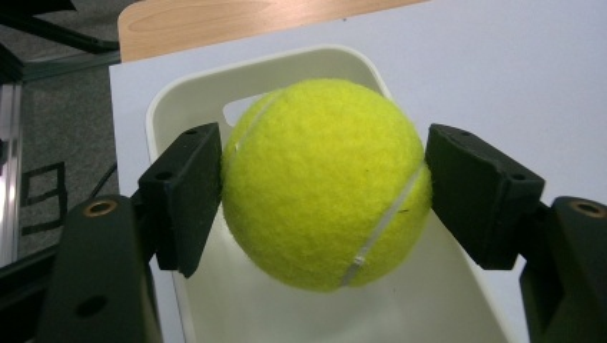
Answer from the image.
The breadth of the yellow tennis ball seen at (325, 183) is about 7 centimeters.
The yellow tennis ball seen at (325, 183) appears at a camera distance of 9 centimeters.
